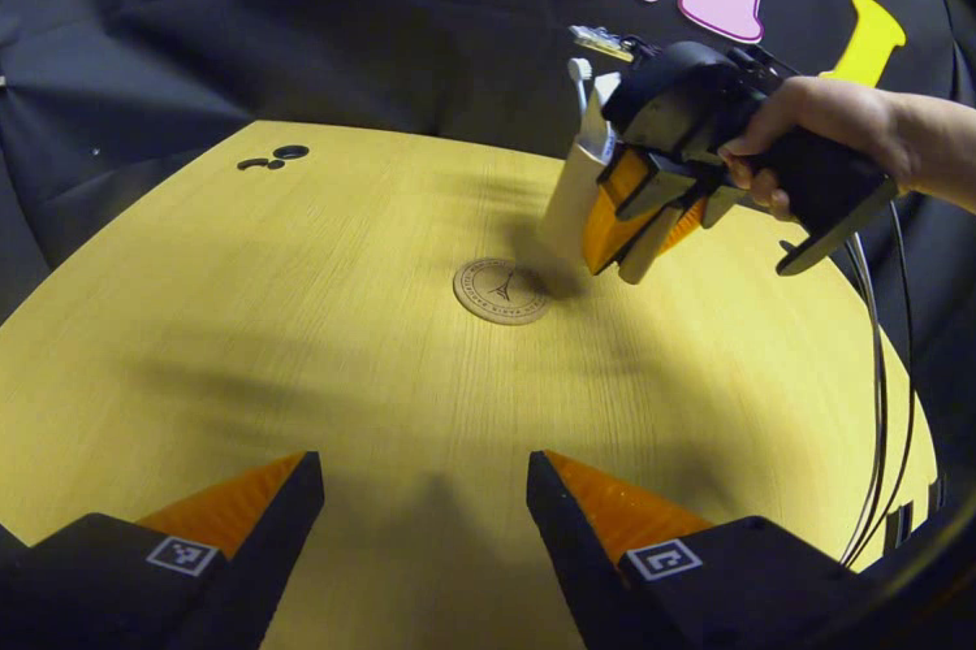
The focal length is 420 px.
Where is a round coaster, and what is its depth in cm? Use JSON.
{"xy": [502, 290], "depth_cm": 36.4}
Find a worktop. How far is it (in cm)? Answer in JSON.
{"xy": [276, 320], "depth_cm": 30.3}
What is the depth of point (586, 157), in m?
0.291
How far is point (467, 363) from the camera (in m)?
0.297
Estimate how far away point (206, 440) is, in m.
0.214
